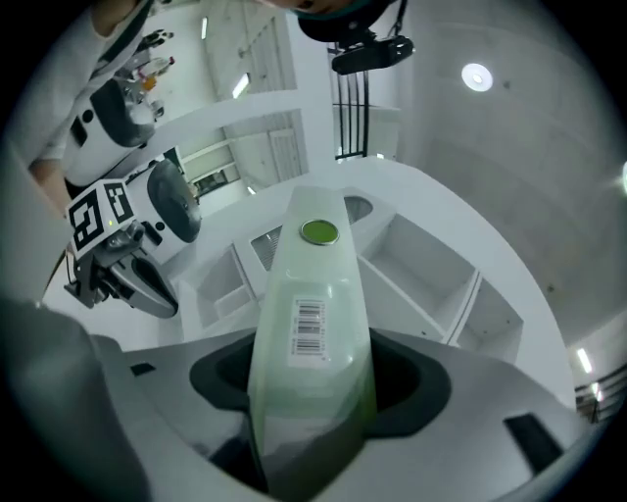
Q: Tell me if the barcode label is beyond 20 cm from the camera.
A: No.
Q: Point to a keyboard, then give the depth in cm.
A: This image doesn't seem to have a keyboard in it.
